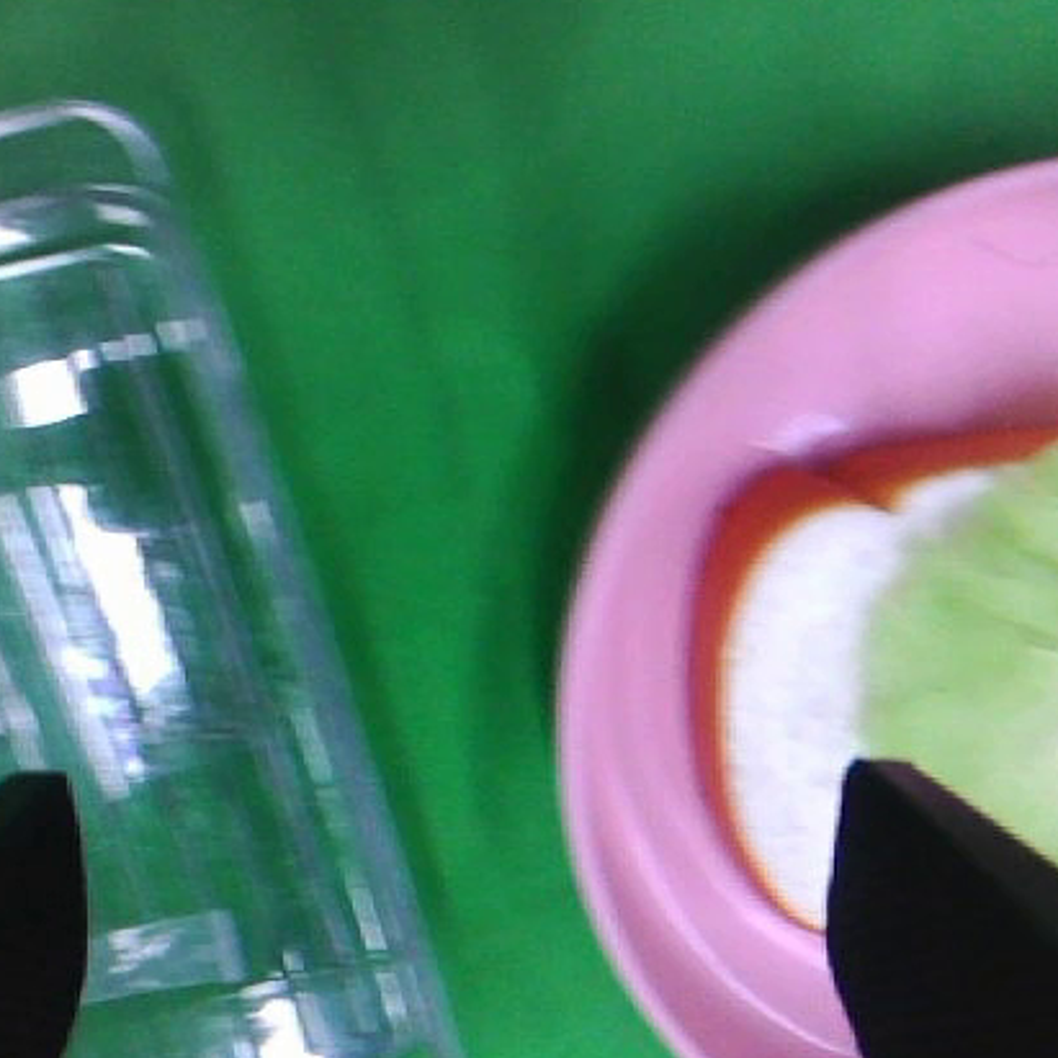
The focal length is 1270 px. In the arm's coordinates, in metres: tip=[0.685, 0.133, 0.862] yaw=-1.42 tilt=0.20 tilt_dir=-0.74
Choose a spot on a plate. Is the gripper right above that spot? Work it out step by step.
Plate: pixel (1033, 294)
Where the gripper would land: (338, 529)
Gap right in the image ≈ 0.133 m
Gap up in the image ≈ 0.046 m
Image right, in the arm's axes = (cos(yaw), sin(yaw)) = (cos(-1.42), sin(-1.42)) = (0.150, -0.989)
Image up, in the arm's axes = (-sin(yaw), cos(yaw)) = (0.989, 0.150)
Move = gap right × image right + gap up × image up = 0.133 × (0.150, -0.989) + 0.046 × (0.989, 0.150) = (0.065, -0.125) m
Goal = tip + move = (0.685, 0.133) + (0.065, -0.125) = (0.750, 0.008) m
Distance to move = √(0.065² + (-0.125)²) = 0.141 m
Lined up (within 0.02 m)? 0.141 ≥ 0.02, so no
